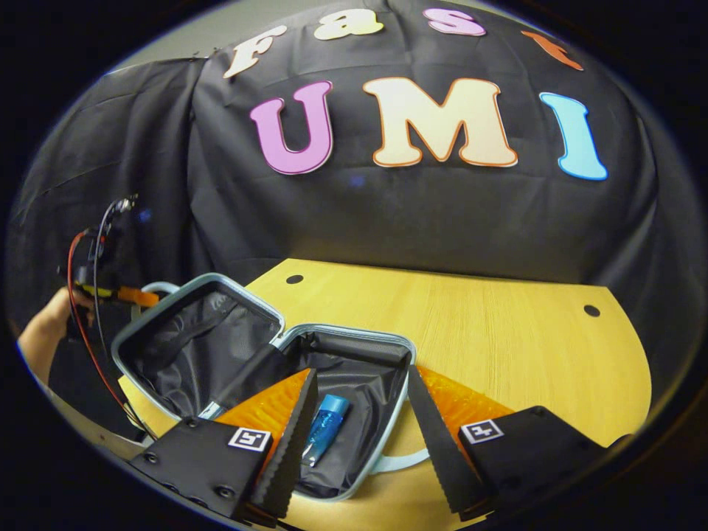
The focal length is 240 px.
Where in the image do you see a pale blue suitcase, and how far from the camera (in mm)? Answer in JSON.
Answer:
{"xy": [358, 341], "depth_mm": 366}

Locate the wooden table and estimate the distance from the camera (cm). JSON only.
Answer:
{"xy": [512, 354], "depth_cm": 34.5}

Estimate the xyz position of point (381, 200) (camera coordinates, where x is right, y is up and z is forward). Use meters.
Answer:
(0.072, 0.192, 0.595)

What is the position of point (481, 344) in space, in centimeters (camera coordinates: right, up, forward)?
(25.0, -17.4, 38.7)

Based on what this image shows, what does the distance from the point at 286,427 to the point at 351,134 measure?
64.8cm

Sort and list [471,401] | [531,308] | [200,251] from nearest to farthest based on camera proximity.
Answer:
[471,401] < [531,308] < [200,251]

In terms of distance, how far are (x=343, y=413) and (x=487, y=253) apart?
55.1cm

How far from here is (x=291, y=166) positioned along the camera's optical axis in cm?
61.3

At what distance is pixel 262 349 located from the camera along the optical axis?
0.33 metres

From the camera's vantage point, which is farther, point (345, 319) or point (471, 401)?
point (345, 319)

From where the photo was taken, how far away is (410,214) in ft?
1.93

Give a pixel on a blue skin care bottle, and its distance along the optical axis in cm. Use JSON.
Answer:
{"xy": [327, 428], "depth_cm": 23.6}

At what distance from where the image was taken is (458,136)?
0.45 meters

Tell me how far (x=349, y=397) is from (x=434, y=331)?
0.23 m

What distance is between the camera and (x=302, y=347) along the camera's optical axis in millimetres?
397

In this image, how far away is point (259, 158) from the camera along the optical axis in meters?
0.63

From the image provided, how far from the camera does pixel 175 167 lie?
2.136 feet

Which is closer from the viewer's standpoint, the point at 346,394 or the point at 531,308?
the point at 346,394

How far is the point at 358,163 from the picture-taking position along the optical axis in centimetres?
56.0

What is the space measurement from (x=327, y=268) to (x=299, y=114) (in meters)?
0.55
